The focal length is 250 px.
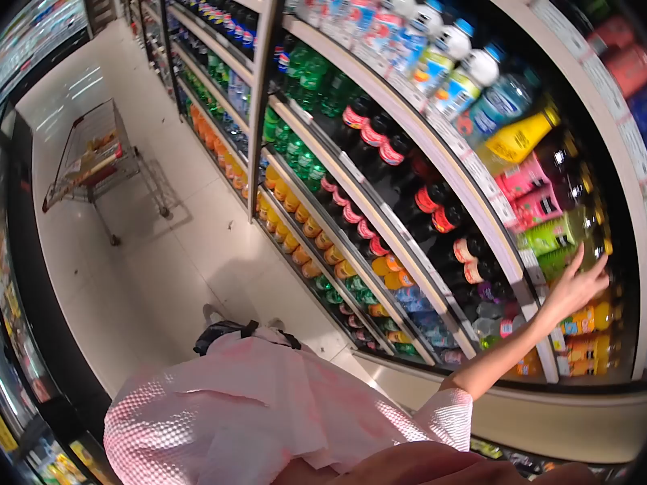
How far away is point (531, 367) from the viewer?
1.637ft

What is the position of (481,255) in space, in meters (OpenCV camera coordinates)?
(0.389, 0.031, 0.521)

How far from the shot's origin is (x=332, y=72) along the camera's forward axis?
1.888 feet

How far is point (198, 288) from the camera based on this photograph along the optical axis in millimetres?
1586

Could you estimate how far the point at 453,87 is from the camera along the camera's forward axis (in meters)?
0.317

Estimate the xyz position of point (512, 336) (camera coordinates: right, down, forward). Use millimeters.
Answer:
(350, 174, 337)

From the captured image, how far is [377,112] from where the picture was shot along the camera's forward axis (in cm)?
52.7

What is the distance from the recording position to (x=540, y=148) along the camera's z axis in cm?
28.5

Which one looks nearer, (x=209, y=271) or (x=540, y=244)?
(x=540, y=244)

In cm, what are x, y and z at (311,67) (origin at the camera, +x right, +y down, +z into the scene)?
(-3.3, -47.8, 55.7)

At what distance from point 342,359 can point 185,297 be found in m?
1.302

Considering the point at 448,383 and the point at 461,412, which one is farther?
the point at 448,383

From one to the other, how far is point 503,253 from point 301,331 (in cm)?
153.3

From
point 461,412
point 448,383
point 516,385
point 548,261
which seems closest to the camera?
point 461,412

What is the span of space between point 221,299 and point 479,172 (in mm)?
1693

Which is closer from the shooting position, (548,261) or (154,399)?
(154,399)

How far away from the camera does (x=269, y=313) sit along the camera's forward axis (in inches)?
66.56

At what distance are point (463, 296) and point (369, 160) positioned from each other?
505 mm

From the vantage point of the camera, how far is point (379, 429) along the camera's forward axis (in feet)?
0.789

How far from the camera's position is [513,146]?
0.954 feet

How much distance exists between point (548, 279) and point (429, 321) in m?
0.567

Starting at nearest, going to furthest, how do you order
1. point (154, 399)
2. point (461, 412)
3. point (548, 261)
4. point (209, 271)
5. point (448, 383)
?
point (154, 399)
point (461, 412)
point (548, 261)
point (448, 383)
point (209, 271)

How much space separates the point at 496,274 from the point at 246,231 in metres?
1.650
